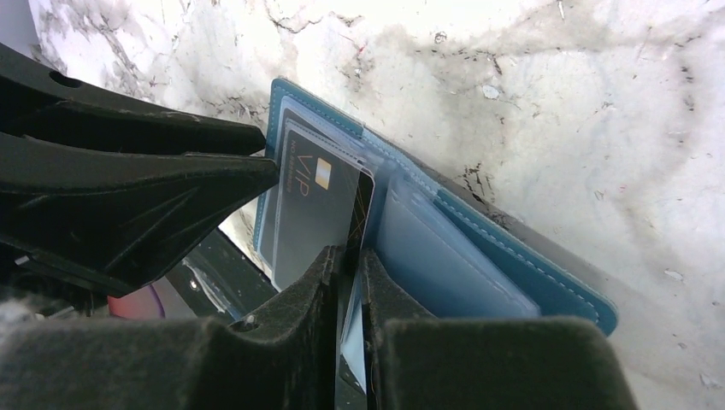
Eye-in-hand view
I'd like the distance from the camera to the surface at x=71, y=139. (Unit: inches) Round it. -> 5 inches
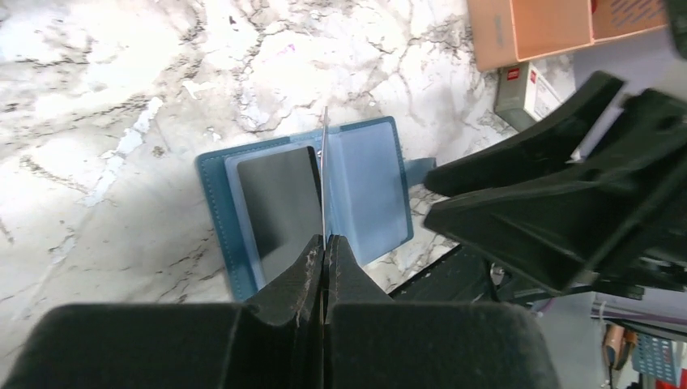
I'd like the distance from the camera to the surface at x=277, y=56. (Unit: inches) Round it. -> 8 inches
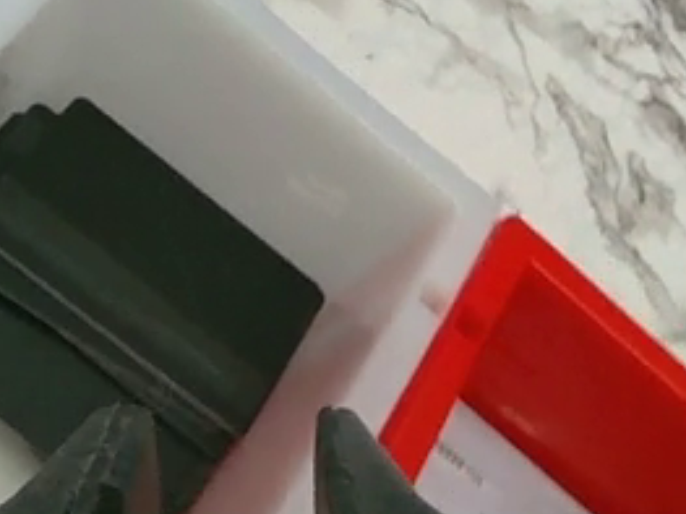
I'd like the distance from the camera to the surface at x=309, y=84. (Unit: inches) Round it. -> 10 inches
